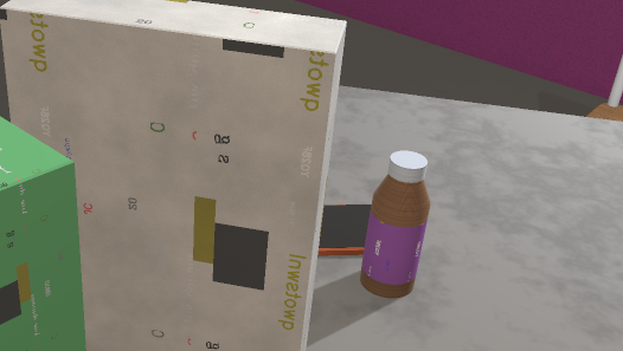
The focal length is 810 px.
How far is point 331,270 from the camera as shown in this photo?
72.5 cm

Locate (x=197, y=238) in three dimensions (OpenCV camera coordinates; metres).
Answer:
(-0.074, 0.041, 0.518)

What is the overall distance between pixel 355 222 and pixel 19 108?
1.237ft

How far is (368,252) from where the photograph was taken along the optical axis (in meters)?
0.690

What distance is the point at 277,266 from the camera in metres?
0.519

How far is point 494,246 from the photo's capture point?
2.573 ft

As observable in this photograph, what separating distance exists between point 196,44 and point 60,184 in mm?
171

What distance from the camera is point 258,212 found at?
0.501m

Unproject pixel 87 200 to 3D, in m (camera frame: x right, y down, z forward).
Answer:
(-0.146, 0.016, 0.516)

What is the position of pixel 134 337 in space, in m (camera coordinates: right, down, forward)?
(-0.126, 0.116, 0.569)

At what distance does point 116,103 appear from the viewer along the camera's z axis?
0.478 meters

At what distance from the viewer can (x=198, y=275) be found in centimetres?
53.3

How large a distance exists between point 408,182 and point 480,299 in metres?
0.137

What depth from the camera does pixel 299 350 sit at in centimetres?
55.1

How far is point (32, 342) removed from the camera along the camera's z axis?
32.3 centimetres

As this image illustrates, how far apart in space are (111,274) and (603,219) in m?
0.532
